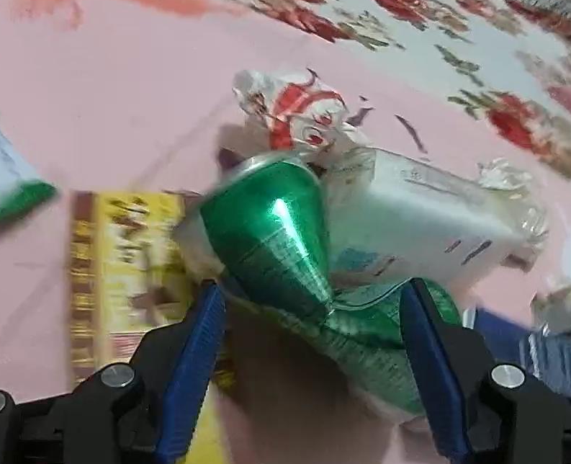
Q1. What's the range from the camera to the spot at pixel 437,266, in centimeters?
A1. approximately 19.0 centimeters

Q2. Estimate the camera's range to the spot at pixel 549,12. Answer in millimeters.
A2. approximately 1063 millimeters

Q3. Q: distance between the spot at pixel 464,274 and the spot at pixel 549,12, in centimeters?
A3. approximately 132.1 centimeters

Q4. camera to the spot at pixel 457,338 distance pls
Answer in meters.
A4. approximately 0.087 meters

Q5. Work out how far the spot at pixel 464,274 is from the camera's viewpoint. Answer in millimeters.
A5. approximately 194 millimeters

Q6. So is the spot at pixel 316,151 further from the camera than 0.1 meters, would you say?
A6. yes

